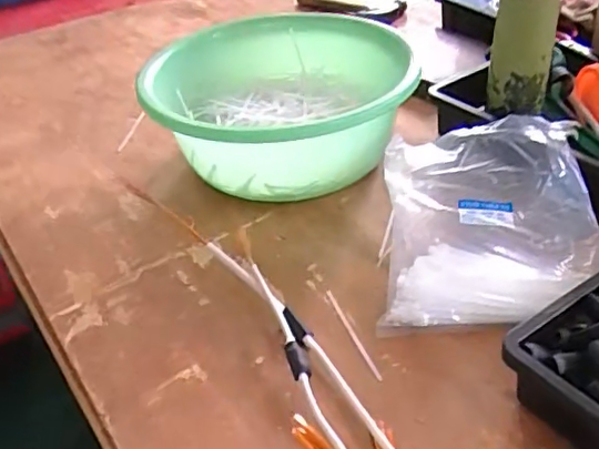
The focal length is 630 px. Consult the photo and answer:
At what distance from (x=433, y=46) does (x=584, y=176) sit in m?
0.468

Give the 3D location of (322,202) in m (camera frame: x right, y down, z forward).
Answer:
(0.027, -0.025, 0.711)

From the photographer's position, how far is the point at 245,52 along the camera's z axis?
0.830 meters

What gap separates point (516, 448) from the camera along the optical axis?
1.428ft

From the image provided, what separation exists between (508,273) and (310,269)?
0.192 m

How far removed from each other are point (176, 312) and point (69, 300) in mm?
108

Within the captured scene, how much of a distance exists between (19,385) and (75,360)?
1.170 m

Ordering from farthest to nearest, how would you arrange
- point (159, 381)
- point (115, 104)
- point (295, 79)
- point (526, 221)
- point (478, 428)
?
point (115, 104) > point (295, 79) > point (526, 221) > point (159, 381) > point (478, 428)

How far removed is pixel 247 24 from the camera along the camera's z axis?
85.1cm

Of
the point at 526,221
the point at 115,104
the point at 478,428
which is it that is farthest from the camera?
the point at 115,104

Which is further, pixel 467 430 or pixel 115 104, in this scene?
pixel 115 104

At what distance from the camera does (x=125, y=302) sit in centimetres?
60.8

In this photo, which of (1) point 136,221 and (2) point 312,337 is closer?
(2) point 312,337

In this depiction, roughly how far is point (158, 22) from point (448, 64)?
0.548m

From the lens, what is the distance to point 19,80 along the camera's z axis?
106.8 centimetres

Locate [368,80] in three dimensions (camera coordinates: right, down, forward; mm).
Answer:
(96, -197, 869)

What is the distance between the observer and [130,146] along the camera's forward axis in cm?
82.4

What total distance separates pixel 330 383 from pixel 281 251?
7.39 inches

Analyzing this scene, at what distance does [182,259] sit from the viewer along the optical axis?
0.647 m

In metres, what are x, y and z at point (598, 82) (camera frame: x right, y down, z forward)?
(0.362, -0.173, 0.740)

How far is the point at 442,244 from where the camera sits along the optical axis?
0.586 metres

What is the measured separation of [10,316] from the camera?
1.552 metres

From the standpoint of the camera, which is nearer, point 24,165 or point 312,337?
point 312,337
